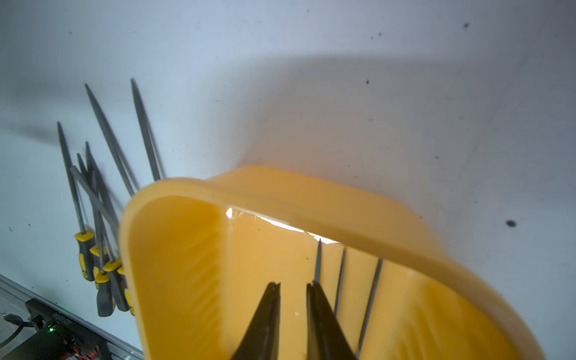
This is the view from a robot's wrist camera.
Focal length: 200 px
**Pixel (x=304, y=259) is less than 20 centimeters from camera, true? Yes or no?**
Yes.

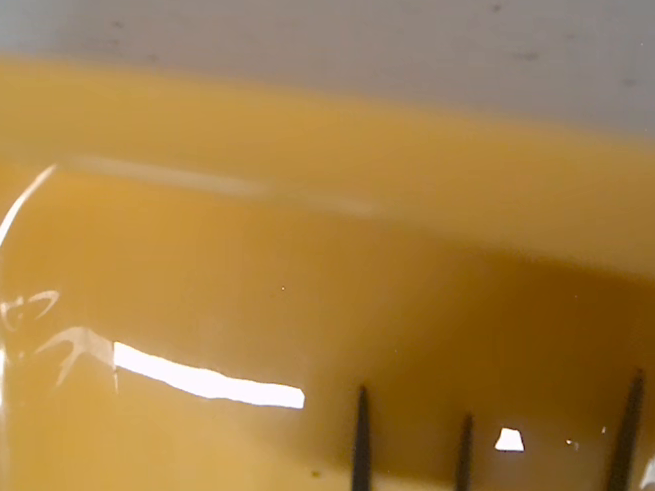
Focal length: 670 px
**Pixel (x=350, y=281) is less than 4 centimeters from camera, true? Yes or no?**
No.

